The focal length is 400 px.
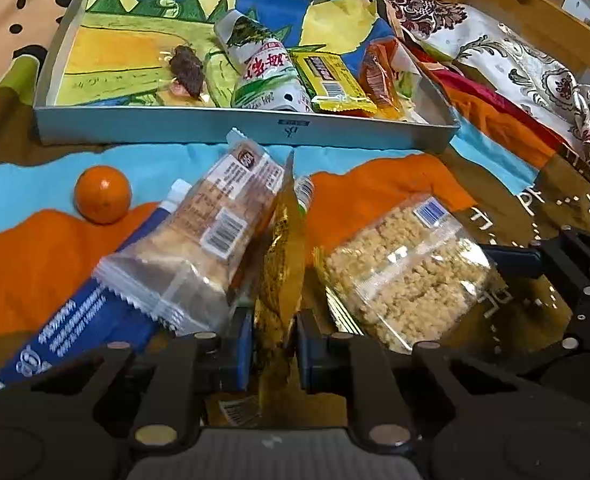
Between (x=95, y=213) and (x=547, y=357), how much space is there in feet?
0.753

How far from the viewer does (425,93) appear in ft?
1.224

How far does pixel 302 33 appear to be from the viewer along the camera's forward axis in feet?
1.379

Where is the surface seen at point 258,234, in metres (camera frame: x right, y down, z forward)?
(-0.017, -0.003, 0.186)

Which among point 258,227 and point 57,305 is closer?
point 57,305

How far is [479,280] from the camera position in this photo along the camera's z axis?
208 millimetres

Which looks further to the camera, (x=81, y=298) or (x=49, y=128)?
(x=49, y=128)

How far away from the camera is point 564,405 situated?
59 millimetres

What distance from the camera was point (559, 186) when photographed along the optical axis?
1.009 ft

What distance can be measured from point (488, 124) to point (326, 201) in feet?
0.762

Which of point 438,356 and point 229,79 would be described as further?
point 229,79

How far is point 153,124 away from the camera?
0.247 metres

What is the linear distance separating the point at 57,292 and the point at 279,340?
107 mm

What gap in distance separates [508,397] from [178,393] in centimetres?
6.5

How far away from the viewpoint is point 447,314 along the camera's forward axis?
195mm

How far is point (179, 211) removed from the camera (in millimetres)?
168

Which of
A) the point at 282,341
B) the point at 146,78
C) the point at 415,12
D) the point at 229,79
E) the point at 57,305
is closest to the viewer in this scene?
the point at 282,341

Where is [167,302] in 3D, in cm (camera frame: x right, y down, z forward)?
(-4.8, 2.4, 14.4)

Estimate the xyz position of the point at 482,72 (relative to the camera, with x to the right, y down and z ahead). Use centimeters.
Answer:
(23.5, -20.3, 42.1)

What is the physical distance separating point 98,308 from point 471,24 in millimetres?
560

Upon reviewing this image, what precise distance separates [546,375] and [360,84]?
293 millimetres

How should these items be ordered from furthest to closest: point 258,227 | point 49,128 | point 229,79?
point 229,79
point 49,128
point 258,227

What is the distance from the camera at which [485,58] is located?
1.405 feet
